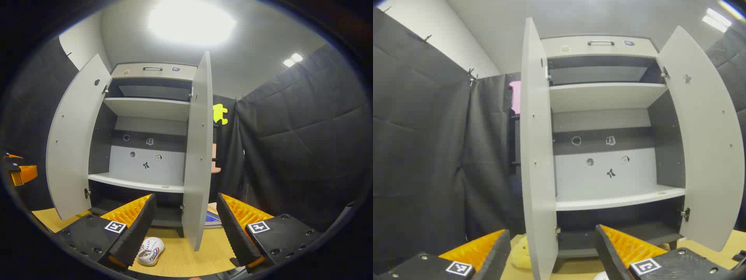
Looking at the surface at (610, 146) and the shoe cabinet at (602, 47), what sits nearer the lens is the shoe cabinet at (602, 47).
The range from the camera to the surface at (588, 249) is 18.4 inches.
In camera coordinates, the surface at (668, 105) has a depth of 22.5 inches.
